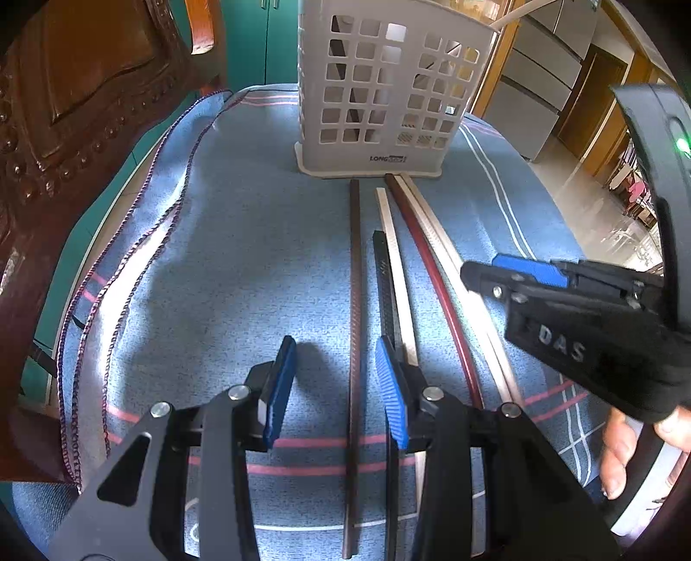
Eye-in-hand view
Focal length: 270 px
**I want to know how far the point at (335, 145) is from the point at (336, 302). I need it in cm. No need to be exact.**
Approx. 12 centimetres

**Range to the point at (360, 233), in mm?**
Approx. 170 millimetres

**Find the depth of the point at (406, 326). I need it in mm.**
Approx. 138 millimetres

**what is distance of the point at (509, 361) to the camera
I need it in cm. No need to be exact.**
Approx. 13 centimetres

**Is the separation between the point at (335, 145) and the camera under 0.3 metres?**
Yes

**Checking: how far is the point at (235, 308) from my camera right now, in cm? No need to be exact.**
Approx. 13 centimetres

